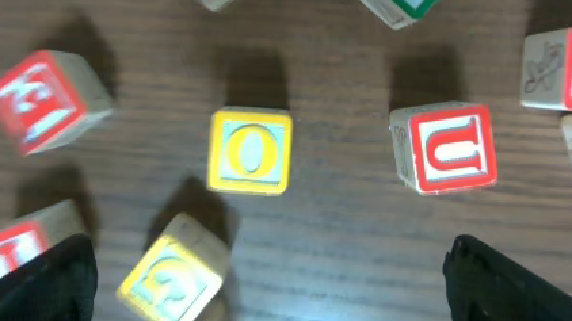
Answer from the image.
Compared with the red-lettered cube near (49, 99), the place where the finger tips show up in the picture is lower.
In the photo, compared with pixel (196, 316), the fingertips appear higher.
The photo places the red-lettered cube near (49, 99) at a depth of 16.5cm.
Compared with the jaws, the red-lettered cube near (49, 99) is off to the left.
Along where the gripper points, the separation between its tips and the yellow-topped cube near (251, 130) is 7.2cm.
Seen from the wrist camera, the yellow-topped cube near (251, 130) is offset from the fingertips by 0.5cm left.
